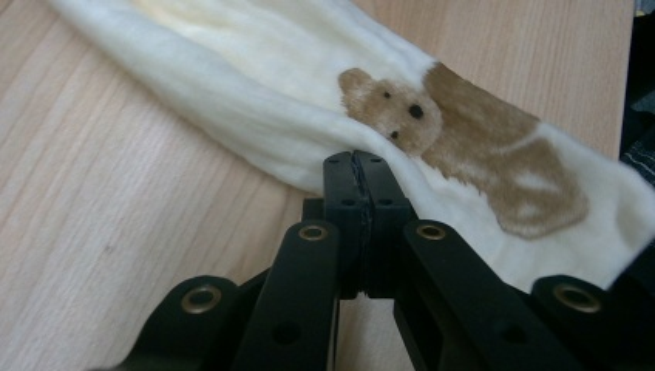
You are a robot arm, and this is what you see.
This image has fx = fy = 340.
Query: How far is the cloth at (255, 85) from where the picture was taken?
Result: Around 9.9 centimeters
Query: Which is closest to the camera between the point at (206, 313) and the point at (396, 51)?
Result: The point at (206, 313)
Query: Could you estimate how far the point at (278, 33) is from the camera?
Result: Around 11.0 centimeters
